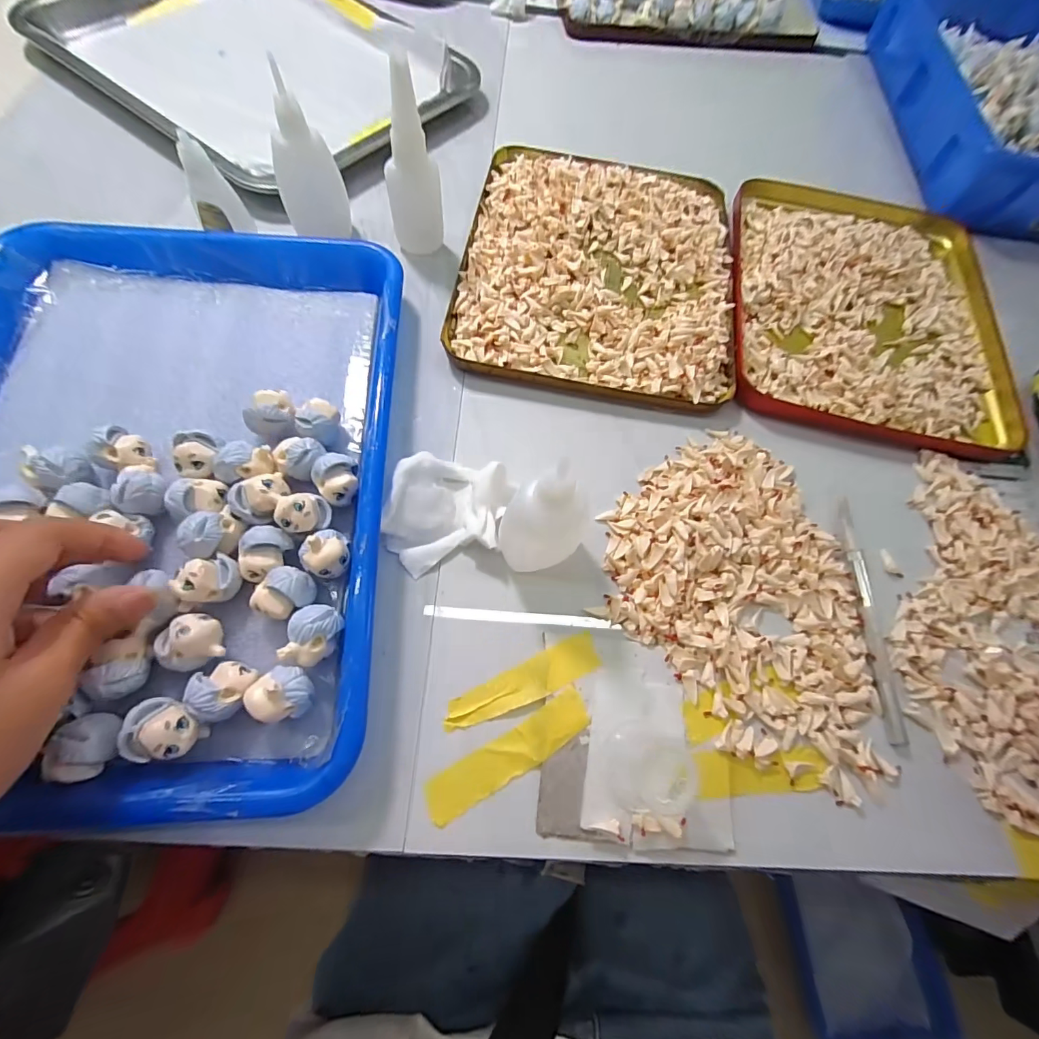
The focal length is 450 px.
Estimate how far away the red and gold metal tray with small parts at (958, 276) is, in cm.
35.1
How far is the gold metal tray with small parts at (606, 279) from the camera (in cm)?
33.7
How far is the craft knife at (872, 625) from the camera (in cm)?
25.3
